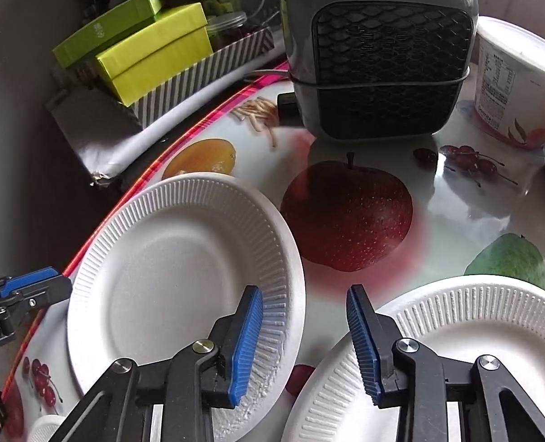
Of the spot at (284, 270) and the spot at (100, 309), the more remote from the camera is the spot at (100, 309).
By my estimate, the spot at (441, 75) is 127 mm from the camera.
The spot at (393, 260) appears at a camera distance of 143 mm.
The spot at (297, 230) appears at a camera distance of 167 mm.
